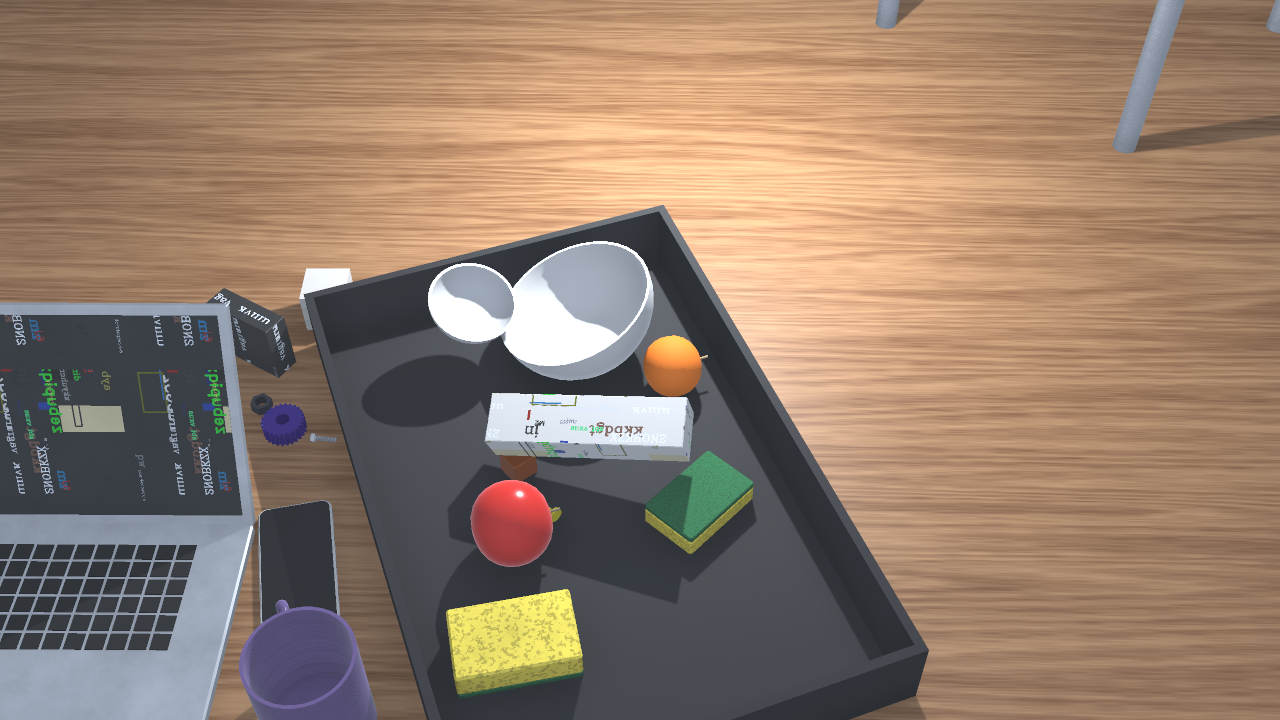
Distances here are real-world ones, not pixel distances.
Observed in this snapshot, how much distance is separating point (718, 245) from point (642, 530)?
414mm

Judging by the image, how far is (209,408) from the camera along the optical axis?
1226mm

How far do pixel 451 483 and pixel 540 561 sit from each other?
0.130 meters

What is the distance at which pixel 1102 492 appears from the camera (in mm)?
1310

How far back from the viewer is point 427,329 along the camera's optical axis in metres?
1.460

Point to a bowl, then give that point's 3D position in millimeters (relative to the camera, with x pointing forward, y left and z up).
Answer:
(472, 303), at (1404, 175, 59)

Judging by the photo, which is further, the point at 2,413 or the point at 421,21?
the point at 421,21

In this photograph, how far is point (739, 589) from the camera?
1.232 meters

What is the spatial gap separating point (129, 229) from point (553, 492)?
64.4 cm

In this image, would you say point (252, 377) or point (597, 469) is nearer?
point (597, 469)

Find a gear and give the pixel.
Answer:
(283, 424)

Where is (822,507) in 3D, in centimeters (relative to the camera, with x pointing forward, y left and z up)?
(123.4, -16.7, -13.5)

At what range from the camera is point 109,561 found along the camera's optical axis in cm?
124.4

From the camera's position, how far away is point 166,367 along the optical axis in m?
1.211

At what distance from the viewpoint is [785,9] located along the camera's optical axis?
189.1cm

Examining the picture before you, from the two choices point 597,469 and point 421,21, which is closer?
point 597,469

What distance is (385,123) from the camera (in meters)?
1.714

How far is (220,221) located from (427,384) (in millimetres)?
378

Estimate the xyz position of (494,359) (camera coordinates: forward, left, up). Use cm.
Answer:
(142.9, 15.4, 0.1)
